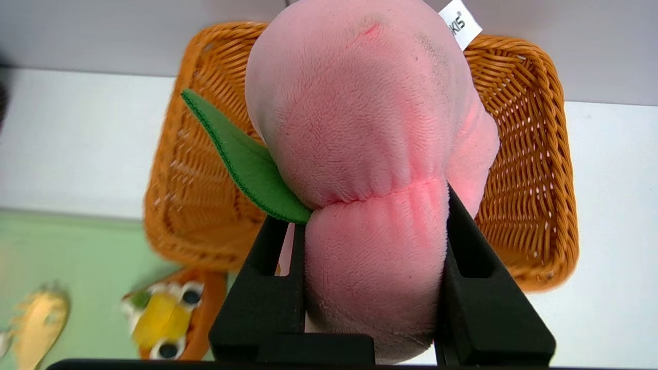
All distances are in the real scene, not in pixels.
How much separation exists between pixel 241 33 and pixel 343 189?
0.793 feet

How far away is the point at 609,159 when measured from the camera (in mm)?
335

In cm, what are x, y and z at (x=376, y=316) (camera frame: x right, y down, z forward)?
(1.1, 3.2, 8.4)

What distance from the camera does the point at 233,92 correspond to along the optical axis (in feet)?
1.01

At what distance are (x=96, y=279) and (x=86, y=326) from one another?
0.131 feet

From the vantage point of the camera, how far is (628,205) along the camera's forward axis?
31.9 cm

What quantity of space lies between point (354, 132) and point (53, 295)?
0.35 meters

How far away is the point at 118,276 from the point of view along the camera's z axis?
0.993 ft

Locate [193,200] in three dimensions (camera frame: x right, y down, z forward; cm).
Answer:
(-10.9, 0.9, 26.2)

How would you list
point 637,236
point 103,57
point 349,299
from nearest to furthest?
point 349,299
point 637,236
point 103,57

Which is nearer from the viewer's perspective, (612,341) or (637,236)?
(612,341)

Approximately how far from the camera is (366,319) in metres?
0.09

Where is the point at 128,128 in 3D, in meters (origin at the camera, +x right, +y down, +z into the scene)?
(-0.217, -0.065, 0.355)

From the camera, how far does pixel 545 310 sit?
289mm

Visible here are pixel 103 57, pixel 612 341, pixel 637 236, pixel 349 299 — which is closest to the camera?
pixel 349 299

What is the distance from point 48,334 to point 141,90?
0.25m

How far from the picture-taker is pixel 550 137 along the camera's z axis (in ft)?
0.78

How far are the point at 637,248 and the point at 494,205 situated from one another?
5.88 inches

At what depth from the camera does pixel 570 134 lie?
34.4cm

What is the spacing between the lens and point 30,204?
328mm

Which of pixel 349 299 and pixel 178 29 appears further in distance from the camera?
pixel 178 29

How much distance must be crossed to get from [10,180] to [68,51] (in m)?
0.14

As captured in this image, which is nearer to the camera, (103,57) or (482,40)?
(482,40)
